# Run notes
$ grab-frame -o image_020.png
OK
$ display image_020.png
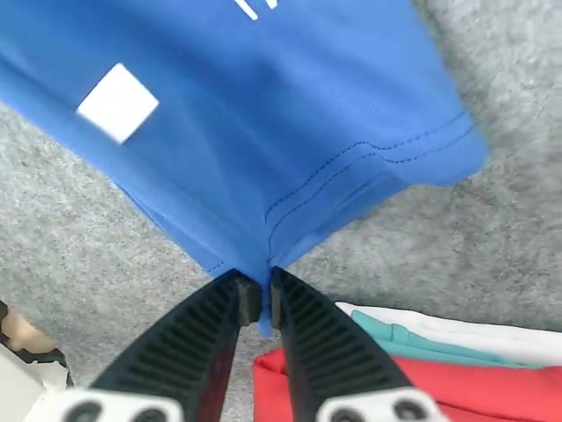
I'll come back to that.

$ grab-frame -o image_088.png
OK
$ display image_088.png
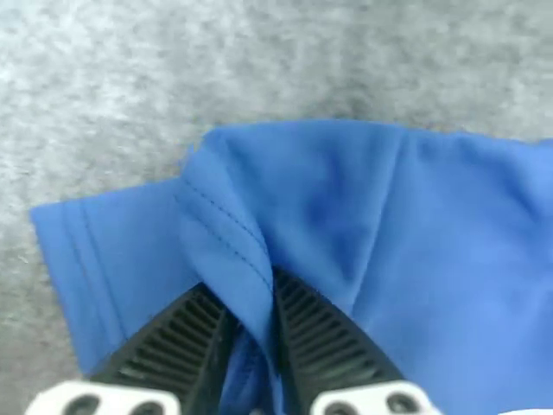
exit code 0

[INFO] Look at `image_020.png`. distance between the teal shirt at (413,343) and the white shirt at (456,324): 3.6 cm
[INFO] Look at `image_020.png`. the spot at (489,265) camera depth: 19.0 cm
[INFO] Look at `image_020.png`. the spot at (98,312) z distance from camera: 22.6 cm
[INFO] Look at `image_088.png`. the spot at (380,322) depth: 13.6 cm
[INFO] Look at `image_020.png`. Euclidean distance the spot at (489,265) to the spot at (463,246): 1.8 cm
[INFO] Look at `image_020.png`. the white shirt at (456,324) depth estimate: 20.1 cm
